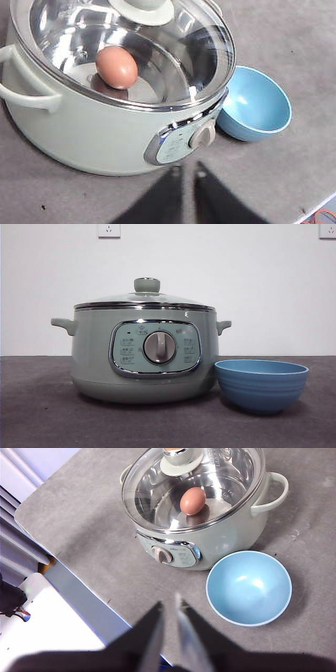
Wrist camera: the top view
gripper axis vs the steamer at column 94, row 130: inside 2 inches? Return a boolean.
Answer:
False
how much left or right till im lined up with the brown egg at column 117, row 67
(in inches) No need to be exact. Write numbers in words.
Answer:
Left: three inches
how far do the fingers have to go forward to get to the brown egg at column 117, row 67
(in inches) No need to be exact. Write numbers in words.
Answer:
Twelve inches
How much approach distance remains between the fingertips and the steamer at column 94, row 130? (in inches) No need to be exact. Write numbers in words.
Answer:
Eight inches
